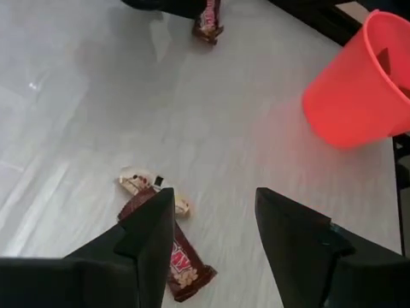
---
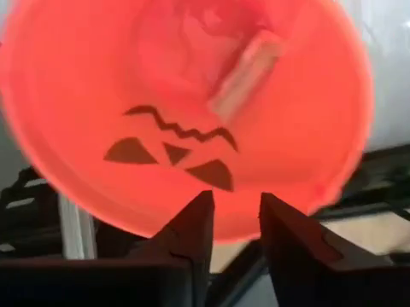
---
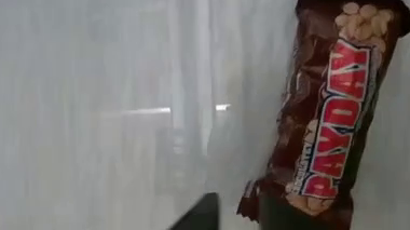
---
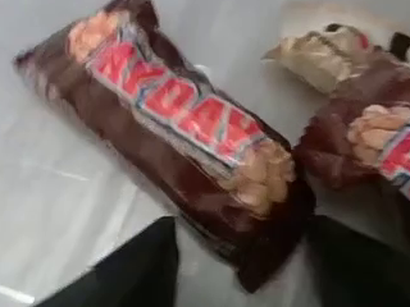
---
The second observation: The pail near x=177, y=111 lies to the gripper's left.
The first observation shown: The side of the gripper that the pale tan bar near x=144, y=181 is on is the left.
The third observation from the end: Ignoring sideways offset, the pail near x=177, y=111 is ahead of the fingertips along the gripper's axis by 0.117 m.
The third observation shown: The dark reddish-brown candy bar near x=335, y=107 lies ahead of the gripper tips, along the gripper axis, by 0.015 m.
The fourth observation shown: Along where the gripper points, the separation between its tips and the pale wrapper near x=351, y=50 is 0.018 m.
